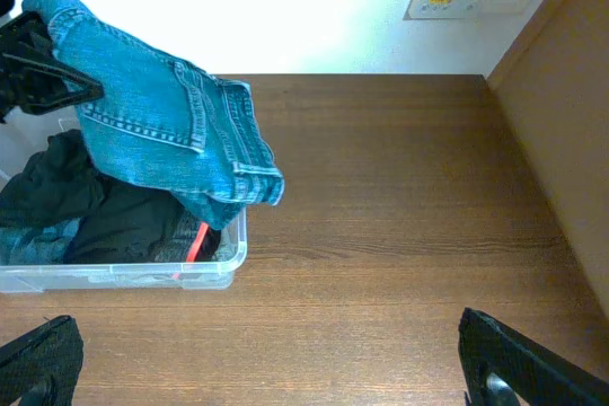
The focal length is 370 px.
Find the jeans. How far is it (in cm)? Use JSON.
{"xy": [171, 135], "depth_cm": 35.0}
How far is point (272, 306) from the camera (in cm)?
53.2
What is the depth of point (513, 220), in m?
0.622
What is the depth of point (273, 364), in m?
0.492
